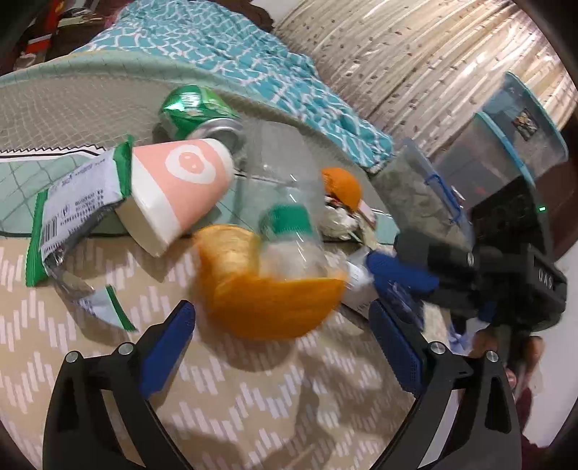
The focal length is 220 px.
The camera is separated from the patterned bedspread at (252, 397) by 4 inches.
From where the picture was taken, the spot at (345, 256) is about 10 inches away.
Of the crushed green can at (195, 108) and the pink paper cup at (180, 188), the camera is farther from the crushed green can.
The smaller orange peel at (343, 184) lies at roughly 10 inches from the camera.
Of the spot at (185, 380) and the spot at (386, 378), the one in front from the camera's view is the spot at (185, 380).
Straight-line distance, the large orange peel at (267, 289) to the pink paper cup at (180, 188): 3 inches.
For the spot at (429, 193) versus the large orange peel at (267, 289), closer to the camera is the large orange peel at (267, 289).
